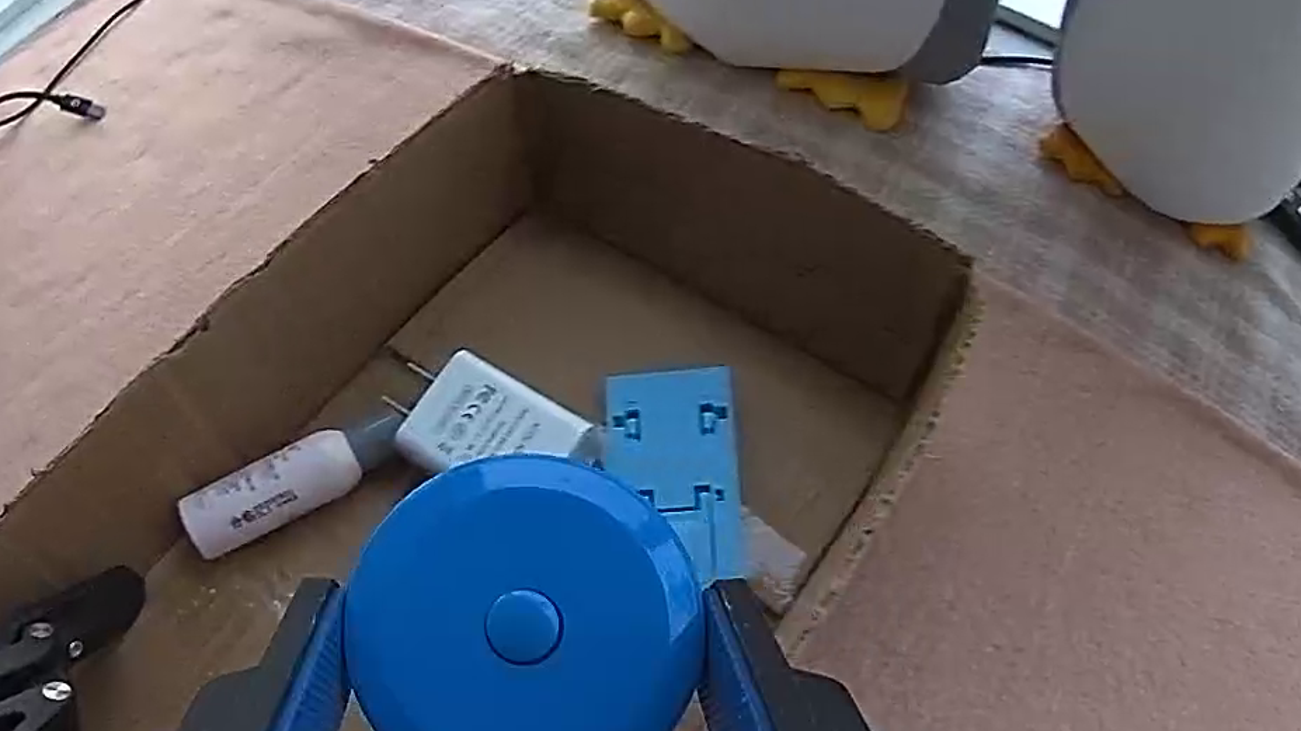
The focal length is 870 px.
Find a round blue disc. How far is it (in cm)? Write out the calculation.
Position in the image: (519, 613)
Endpoints: (345, 630), (702, 630)
Size in the image = 702 - 345 = 357 px
True size ≈ 4.7 cm
Distance from the camera = focal length · true size / size in the image = 870 · 4.7 / 357 = 11.5 cm
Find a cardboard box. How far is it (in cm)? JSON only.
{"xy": [567, 233], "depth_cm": 30.6}
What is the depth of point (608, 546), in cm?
11.2
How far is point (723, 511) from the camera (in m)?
0.232
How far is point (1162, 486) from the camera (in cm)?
22.7
